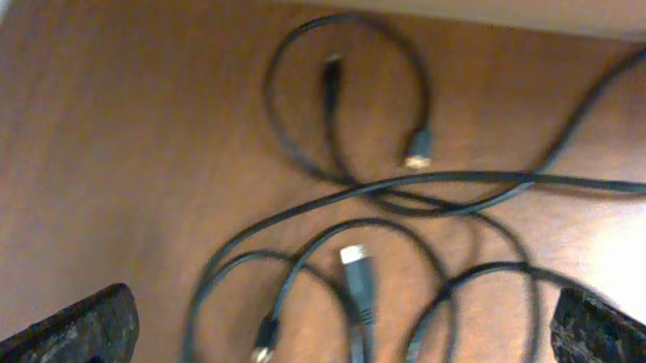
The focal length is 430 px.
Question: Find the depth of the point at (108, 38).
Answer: 42.3 cm

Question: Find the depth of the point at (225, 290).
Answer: 32.9 cm

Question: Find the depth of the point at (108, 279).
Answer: 36.5 cm

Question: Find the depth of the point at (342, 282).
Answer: 30.2 cm

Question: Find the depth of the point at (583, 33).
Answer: 27.6 cm

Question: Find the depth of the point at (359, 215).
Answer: 30.7 cm

